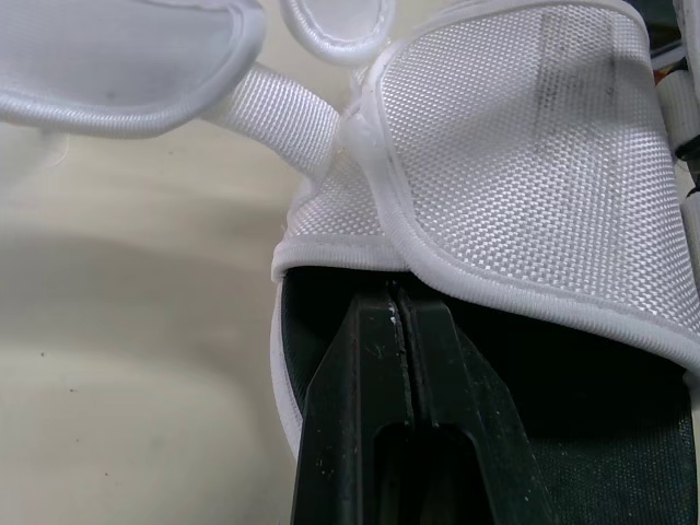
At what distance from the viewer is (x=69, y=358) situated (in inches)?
4.12

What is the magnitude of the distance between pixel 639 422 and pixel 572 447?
14 mm

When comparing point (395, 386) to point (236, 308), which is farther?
point (236, 308)

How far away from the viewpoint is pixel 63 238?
13.0cm

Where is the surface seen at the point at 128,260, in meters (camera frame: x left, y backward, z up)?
(0.066, -0.127, 0.000)

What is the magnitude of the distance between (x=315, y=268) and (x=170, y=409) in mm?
47

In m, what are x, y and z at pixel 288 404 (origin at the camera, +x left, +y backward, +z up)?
(0.014, -0.094, -0.031)

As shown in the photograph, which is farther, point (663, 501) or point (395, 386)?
point (663, 501)

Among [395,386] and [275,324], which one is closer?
[395,386]

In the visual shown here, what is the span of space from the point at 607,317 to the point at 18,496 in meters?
0.12

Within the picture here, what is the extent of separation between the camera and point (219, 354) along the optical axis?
0.354 ft

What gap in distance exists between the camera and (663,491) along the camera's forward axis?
0.272 ft

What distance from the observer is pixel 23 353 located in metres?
0.10

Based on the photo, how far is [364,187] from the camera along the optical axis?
0.321 feet

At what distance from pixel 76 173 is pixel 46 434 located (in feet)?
0.32

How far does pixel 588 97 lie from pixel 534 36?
0.064 ft

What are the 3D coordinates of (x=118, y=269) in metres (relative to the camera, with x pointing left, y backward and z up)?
(0.068, -0.124, -0.002)

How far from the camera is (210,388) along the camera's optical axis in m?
0.10

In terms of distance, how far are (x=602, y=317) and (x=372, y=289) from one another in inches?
1.65

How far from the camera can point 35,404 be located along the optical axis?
96 mm

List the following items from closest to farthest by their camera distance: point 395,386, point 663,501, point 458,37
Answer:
point 395,386 < point 663,501 < point 458,37

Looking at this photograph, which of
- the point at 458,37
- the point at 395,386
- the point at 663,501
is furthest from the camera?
the point at 458,37

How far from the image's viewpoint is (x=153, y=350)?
0.355 feet
